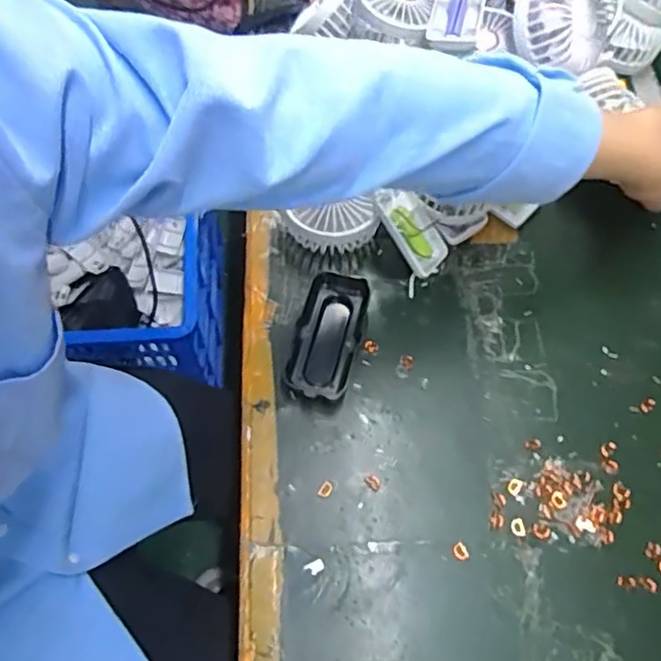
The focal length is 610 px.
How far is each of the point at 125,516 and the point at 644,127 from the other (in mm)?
534

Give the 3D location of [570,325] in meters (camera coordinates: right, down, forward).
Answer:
(0.206, -0.004, 0.524)

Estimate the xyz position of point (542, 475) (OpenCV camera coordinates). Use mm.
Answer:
(164, 112, 468)

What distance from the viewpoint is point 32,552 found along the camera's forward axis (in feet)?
1.65

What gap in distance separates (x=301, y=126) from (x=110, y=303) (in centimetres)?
82.5

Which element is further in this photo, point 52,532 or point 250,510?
point 52,532

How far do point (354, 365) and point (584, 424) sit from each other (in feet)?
0.62

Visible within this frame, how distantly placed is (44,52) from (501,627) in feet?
1.42

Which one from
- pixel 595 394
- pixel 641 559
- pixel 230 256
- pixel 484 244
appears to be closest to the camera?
pixel 641 559

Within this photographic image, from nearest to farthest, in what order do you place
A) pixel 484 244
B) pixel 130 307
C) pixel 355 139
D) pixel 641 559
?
1. pixel 355 139
2. pixel 641 559
3. pixel 484 244
4. pixel 130 307

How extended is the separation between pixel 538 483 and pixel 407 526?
0.350 feet

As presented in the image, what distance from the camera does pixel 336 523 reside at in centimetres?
45.3

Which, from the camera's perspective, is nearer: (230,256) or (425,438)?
(425,438)

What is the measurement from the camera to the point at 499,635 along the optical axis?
16.56 inches

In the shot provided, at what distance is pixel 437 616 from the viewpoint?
42.7 centimetres

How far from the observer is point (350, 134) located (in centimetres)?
31.2

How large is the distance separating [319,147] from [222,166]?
53 mm

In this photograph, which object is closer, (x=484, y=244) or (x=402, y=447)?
(x=402, y=447)

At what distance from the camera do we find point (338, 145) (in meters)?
0.31

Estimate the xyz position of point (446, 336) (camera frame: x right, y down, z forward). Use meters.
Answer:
(0.099, 0.005, 0.519)

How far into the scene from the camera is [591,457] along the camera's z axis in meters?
0.47

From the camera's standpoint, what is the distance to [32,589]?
1.615 ft

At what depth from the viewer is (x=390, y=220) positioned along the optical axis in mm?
511
